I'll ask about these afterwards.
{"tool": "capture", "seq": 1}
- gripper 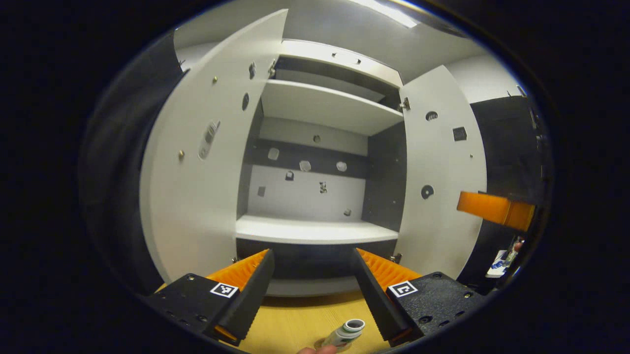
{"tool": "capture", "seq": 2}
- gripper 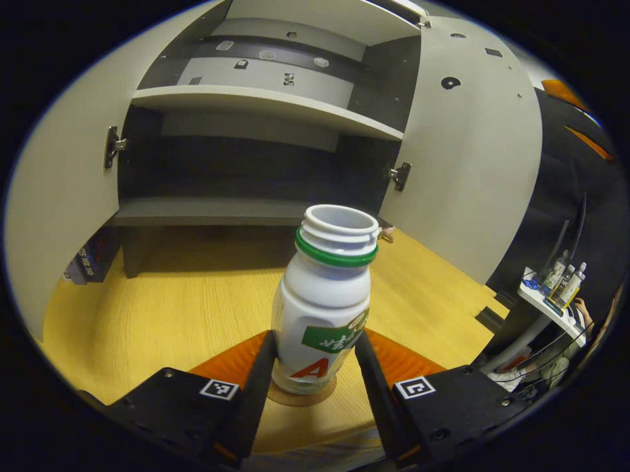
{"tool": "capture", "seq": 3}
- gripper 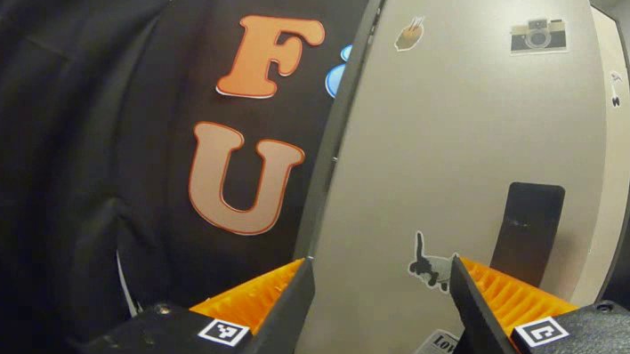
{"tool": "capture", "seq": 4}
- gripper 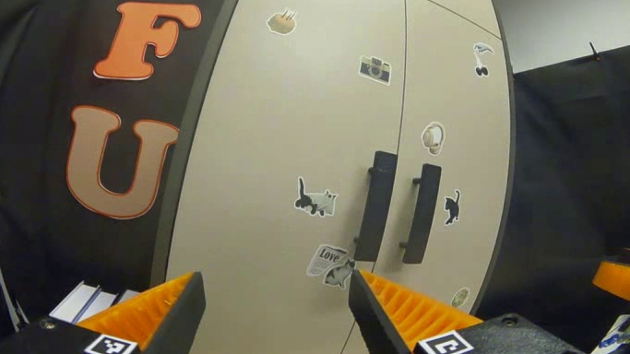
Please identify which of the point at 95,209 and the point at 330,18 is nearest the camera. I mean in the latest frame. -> The point at 330,18
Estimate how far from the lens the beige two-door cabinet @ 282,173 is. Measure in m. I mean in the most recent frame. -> 0.350 m
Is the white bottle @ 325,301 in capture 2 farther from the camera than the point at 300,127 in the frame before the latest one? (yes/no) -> No
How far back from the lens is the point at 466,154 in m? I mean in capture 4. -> 0.426 m
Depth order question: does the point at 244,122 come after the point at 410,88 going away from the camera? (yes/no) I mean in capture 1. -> No
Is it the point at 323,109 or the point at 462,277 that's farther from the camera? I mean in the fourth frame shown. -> The point at 462,277
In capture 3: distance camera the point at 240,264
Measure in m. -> 0.777 m
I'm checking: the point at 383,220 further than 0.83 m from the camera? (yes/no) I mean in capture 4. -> No
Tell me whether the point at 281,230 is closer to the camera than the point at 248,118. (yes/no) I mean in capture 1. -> No
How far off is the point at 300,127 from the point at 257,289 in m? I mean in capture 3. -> 0.663 m
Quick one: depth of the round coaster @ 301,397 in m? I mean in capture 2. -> 0.148 m
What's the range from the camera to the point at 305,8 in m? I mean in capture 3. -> 0.732 m
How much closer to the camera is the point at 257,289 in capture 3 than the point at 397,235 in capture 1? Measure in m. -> 0.279 m
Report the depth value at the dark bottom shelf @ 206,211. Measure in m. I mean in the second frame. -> 0.276 m
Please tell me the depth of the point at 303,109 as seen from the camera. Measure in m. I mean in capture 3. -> 0.751 m
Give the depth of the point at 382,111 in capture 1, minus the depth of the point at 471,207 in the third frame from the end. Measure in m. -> 0.192 m
